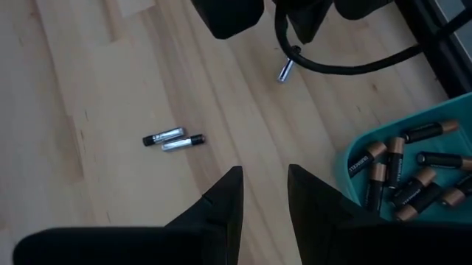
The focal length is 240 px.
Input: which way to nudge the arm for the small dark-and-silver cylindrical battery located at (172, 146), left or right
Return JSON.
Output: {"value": "left"}
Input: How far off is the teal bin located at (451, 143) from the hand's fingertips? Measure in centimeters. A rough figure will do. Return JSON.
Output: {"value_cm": 23}
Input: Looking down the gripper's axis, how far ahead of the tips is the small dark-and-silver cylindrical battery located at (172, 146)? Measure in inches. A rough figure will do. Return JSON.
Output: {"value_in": 5}
